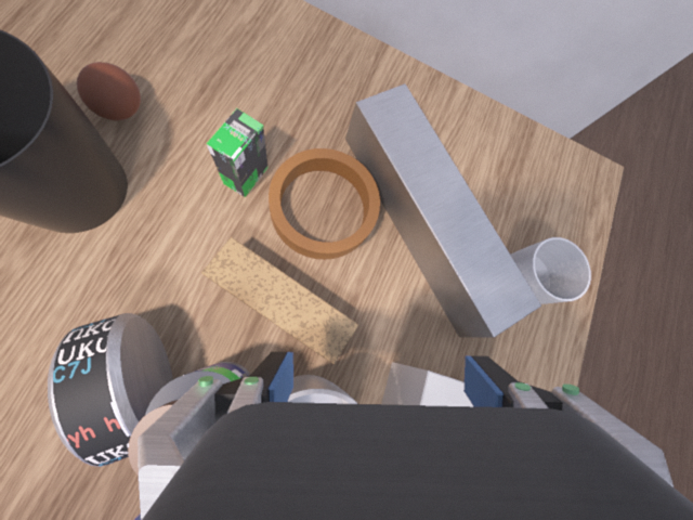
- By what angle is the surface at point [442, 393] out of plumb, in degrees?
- 90 degrees
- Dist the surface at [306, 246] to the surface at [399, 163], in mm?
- 99 mm
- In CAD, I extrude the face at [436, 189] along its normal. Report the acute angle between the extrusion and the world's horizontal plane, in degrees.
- 90 degrees
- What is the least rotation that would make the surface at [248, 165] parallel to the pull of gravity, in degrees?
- 0 degrees
